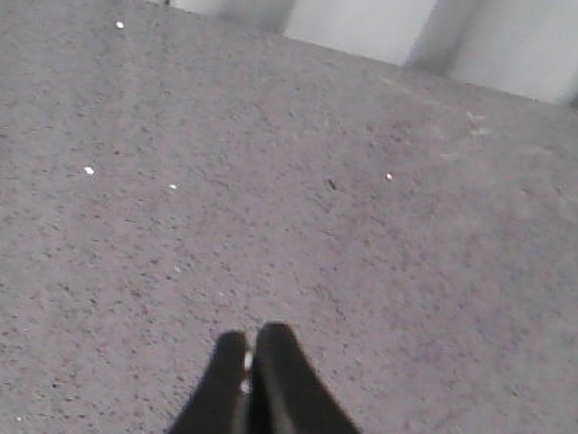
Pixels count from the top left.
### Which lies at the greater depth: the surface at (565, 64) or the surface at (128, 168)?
the surface at (565, 64)

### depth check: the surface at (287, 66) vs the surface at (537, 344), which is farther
the surface at (287, 66)

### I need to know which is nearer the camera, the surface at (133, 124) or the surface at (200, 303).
the surface at (200, 303)

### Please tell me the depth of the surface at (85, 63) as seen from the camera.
56.1 cm

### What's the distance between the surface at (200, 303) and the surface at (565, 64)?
45.2 cm

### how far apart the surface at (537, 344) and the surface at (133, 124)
32.2 cm

